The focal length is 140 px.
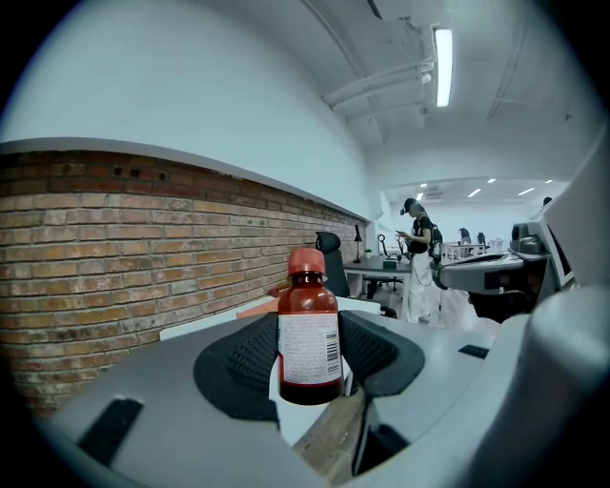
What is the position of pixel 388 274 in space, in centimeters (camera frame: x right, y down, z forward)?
(81.1, 30.3, 129.6)

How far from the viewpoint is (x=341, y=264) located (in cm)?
128.1

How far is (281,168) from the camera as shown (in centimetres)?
76.3

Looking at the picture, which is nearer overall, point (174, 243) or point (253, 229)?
point (174, 243)

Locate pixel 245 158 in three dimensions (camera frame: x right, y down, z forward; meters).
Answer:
(-0.279, -0.390, 0.577)

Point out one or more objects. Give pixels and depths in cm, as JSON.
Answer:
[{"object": "small brown-red bottle", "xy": [311, 320], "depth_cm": 8.2}]

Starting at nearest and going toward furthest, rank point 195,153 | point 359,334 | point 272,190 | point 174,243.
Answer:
point 359,334, point 195,153, point 174,243, point 272,190

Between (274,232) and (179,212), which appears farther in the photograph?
(274,232)

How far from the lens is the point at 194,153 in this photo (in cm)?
40.1

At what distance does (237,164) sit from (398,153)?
3041 mm

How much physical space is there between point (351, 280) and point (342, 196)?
121.3cm

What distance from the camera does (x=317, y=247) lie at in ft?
3.839

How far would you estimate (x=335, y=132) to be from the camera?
1.464m

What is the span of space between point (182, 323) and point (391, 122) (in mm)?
3596

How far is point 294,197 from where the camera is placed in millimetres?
1048

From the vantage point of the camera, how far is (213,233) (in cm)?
59.4

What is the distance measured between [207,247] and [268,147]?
0.599 metres

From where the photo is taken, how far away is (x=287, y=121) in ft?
2.619
